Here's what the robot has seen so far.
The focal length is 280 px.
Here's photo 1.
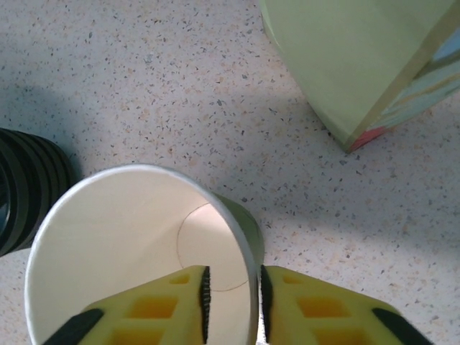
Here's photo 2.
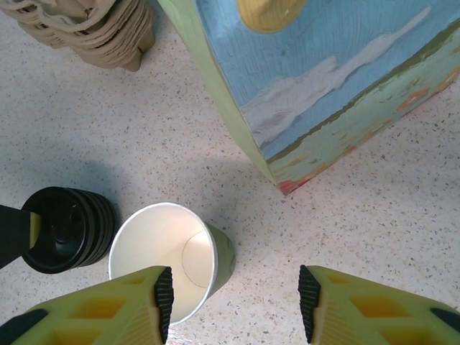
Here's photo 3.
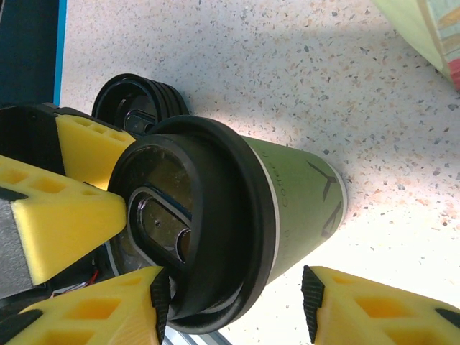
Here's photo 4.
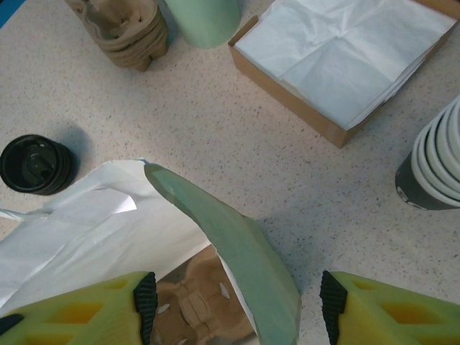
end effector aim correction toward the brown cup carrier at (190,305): left: 4.9 centimeters; down: 21.0 centimeters
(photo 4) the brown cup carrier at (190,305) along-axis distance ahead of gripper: 15.8 centimeters
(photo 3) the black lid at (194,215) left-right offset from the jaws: left: 1.2 centimeters
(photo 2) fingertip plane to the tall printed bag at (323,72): 7.1 centimeters
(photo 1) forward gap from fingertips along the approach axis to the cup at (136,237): 5.3 centimeters
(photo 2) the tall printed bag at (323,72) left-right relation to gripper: right
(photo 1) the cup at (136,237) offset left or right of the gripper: left: 5.3 centimeters
